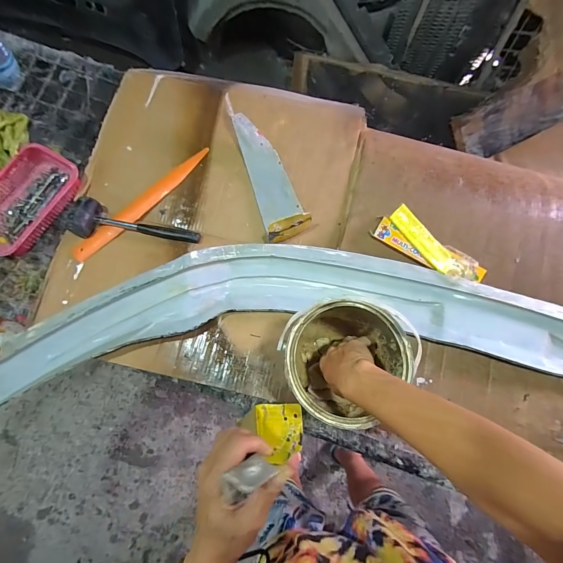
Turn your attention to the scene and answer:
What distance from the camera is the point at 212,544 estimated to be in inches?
11.18

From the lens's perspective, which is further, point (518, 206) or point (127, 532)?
point (127, 532)

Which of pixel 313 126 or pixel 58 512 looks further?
pixel 58 512

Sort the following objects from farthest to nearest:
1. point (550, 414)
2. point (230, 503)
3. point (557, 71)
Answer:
1. point (557, 71)
2. point (550, 414)
3. point (230, 503)

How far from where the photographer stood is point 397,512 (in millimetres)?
667

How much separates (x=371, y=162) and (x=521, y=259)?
1.168 ft

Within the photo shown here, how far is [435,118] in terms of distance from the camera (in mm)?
1329

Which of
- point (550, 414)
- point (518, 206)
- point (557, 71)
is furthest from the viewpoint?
point (557, 71)

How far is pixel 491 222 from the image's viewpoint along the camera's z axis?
64.8 cm

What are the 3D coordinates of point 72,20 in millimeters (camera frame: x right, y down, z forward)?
(-985, -1230, 1503)

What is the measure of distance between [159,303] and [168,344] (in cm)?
8.1

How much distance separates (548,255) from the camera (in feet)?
2.045

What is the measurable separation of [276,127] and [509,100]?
1.078m

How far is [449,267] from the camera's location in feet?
2.001

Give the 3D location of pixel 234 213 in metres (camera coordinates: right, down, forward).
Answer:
(-0.100, -0.146, 0.684)

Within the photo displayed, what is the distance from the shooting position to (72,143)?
0.717 meters

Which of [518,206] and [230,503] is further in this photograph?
[518,206]

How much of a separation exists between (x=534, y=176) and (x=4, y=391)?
45.41 inches

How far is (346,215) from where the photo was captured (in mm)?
670

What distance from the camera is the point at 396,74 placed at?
1271mm

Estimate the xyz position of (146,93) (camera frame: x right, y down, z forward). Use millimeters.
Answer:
(-307, -429, 728)

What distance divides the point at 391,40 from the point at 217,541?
1682 mm

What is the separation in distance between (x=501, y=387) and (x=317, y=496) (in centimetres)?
89.9
